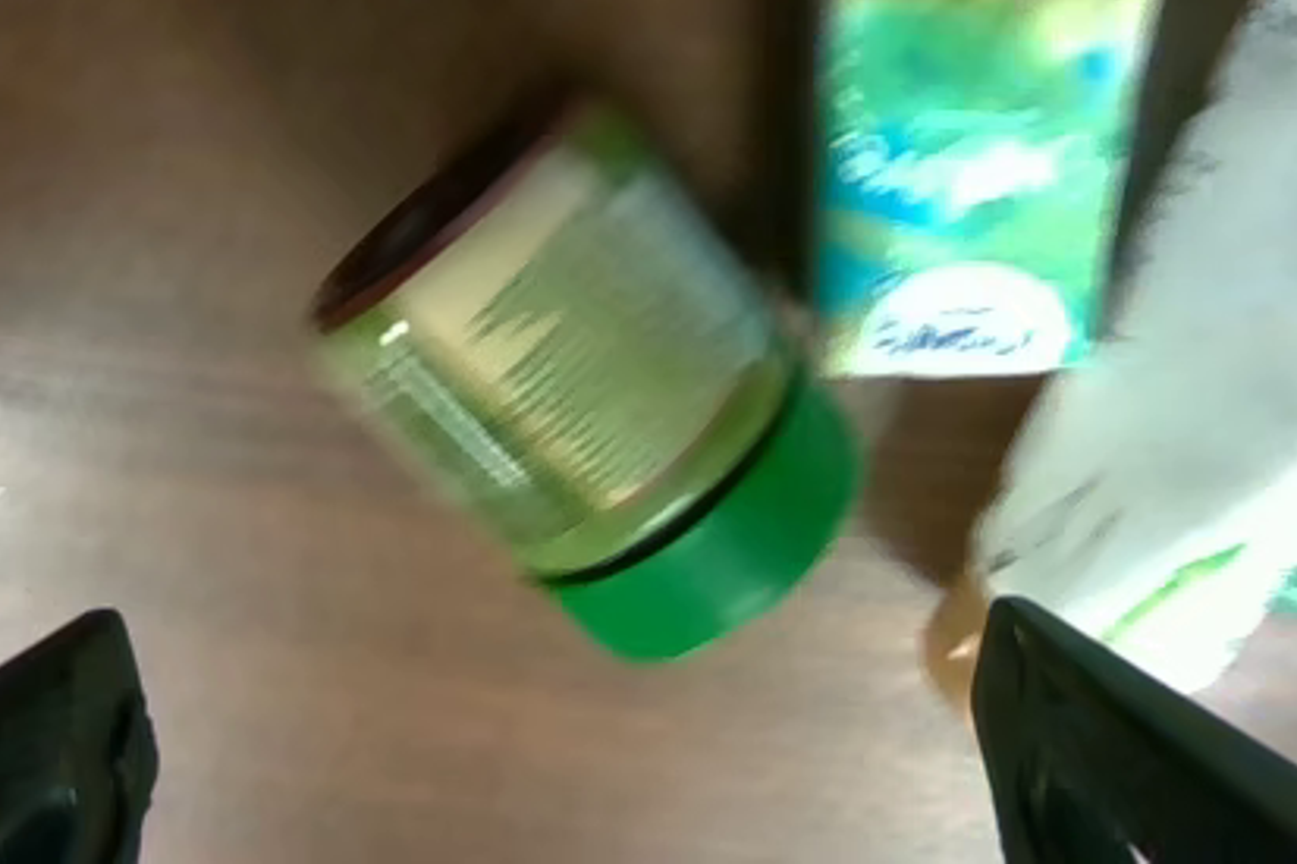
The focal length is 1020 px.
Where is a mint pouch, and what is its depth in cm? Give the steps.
Position in the image: (984, 48)
Edges: (822, 164), (1124, 168)
Size in the image = √((1124 - 822)² + (168 - 164)²) = 302 px
True size ≈ 4.9 cm
Distance from the camera = focal length · true size / size in the image = 1020 · 4.9 / 302 = 16.5 cm
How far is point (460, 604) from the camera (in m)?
0.257
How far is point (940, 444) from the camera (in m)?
0.228
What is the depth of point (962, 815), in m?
0.272
